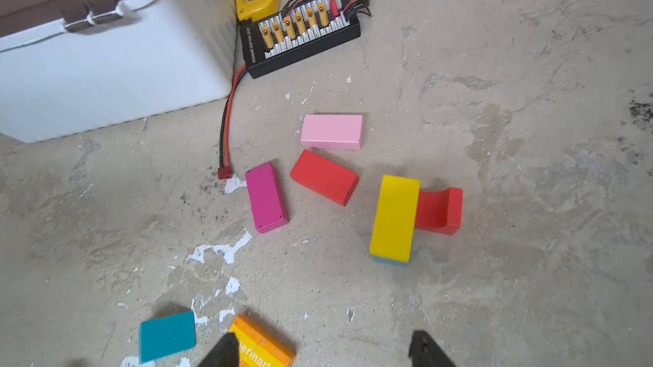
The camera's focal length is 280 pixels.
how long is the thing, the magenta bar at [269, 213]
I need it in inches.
It's about 2.4 inches long.

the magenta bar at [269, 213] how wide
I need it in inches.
That'd be about 1.2 inches.

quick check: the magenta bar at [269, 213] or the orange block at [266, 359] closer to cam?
The orange block is closer.

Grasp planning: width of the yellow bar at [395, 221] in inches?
Close to 1.1 inches.

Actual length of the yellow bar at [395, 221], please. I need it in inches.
I'd say 2.3 inches.

